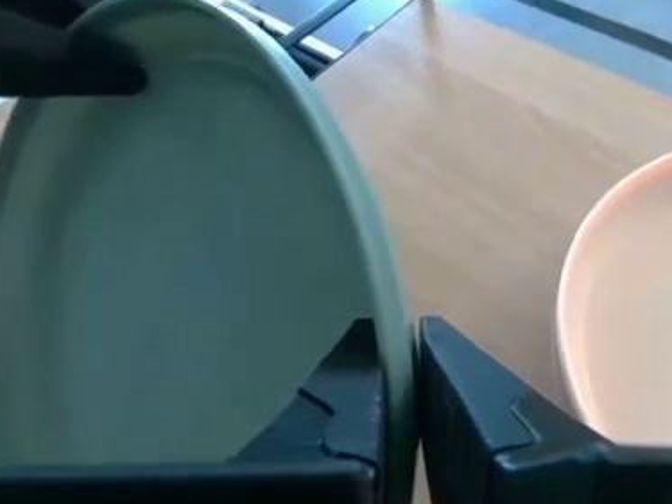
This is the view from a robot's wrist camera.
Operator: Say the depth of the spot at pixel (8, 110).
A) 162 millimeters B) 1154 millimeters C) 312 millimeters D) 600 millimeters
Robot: D
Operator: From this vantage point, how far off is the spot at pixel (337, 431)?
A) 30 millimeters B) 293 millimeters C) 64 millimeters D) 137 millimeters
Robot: C
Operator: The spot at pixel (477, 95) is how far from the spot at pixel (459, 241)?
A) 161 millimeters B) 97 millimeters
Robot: B
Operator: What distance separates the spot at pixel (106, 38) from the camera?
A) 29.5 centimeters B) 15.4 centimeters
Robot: B
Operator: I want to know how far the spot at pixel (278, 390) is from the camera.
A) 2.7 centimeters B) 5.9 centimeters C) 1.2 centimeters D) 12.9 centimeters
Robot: D
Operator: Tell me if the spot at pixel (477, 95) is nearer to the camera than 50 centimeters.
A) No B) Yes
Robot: B
